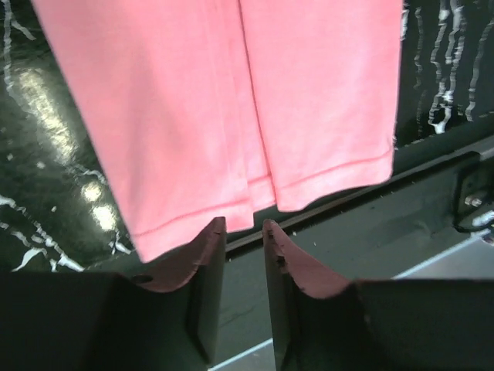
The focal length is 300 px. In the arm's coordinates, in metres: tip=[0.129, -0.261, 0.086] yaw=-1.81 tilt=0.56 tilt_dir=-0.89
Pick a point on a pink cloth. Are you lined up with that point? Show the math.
Pink cloth: at (165, 75)
Where the gripper would land: (207, 174)
Error right in the picture: about -0.022 m
Error up in the picture: about 0.066 m
Picture right, in the arm's axes = (cos(yaw), sin(yaw)) = (cos(-1.81), sin(-1.81)) = (-0.237, -0.972)
Picture up, in the arm's axes = (-sin(yaw), cos(yaw)) = (0.972, -0.237)
Move = error right * picture right + error up * picture up = -0.022 * (-0.237, -0.972) + 0.066 * (0.972, -0.237) = (0.069, 0.006) m
Target = tip + move = (0.129, -0.261) + (0.069, 0.006) = (0.198, -0.255) m
Distance to move = sqrt(0.069^2 + 0.006^2) = 0.069 m
Lined up (within 0.02 m)? 0.069 >= 0.02, so no
